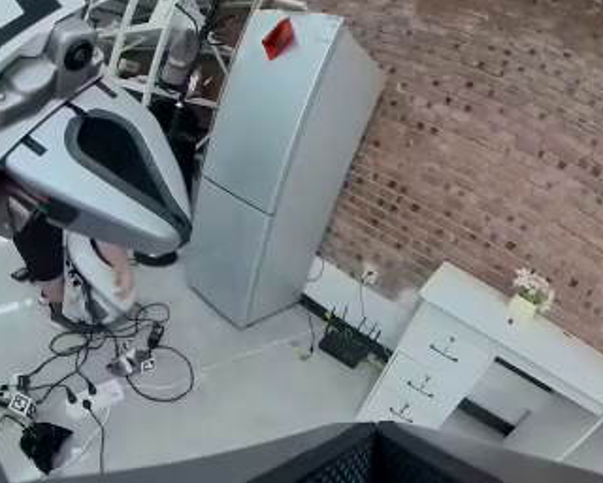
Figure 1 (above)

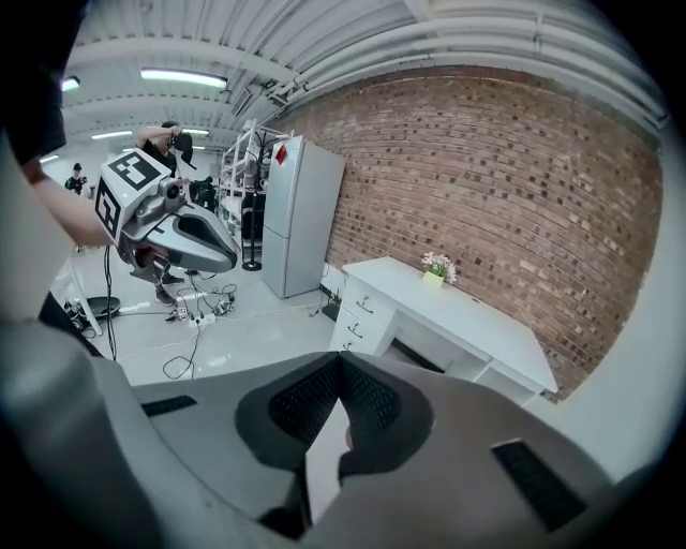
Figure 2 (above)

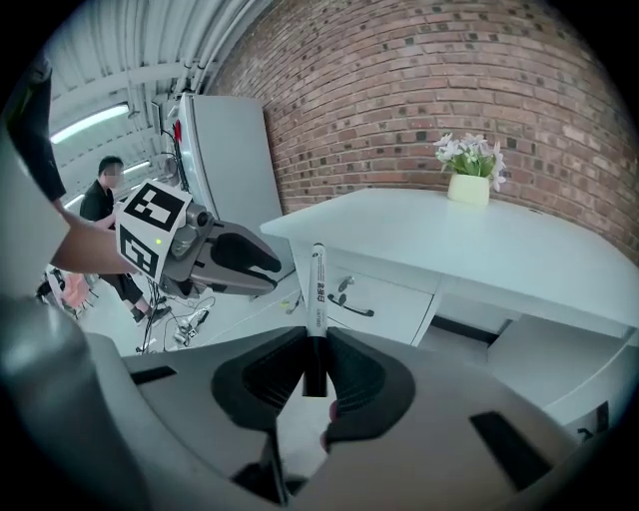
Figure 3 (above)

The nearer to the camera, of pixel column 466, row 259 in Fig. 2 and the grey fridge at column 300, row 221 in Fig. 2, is pixel column 466, row 259 in Fig. 2.
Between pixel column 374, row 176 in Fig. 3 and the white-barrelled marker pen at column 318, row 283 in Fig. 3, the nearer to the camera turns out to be the white-barrelled marker pen at column 318, row 283 in Fig. 3.
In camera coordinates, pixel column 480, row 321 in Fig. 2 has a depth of 692mm.
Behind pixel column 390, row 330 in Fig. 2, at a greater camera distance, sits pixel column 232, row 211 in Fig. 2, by 1515mm.
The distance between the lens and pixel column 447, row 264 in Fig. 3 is 129mm.
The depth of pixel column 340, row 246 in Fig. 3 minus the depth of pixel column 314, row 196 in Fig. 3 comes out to -827mm.
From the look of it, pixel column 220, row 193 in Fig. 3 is 823mm from the camera.
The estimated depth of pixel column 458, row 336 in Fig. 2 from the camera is 565mm.
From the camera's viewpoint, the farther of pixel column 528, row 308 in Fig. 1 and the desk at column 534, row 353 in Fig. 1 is pixel column 528, row 308 in Fig. 1.
